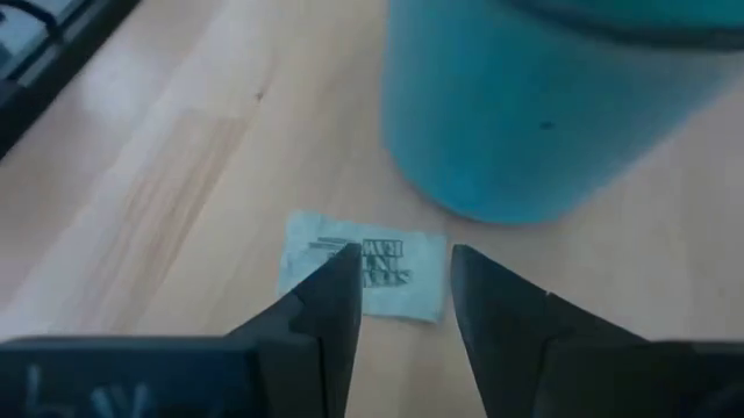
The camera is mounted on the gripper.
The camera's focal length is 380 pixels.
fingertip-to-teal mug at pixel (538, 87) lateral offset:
right by 24 millimeters
